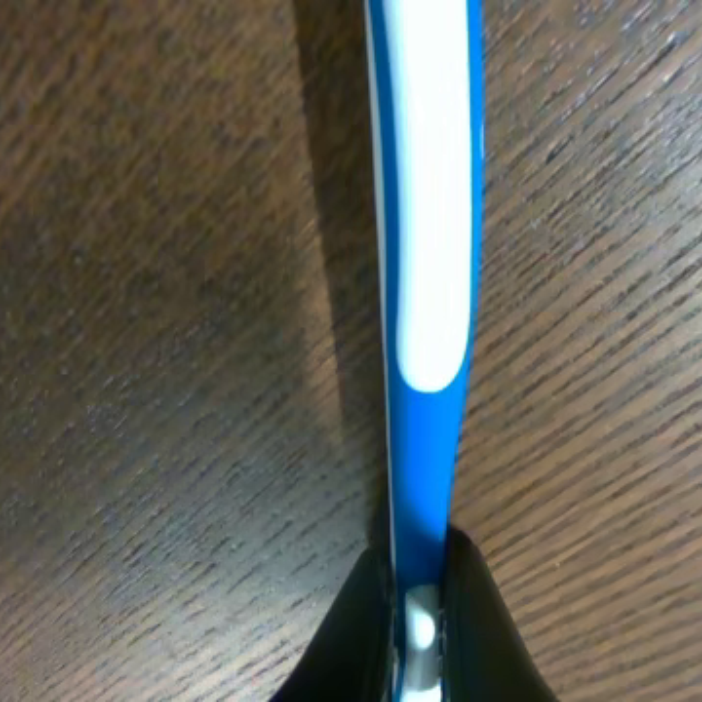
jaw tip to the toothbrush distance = 0.063 metres
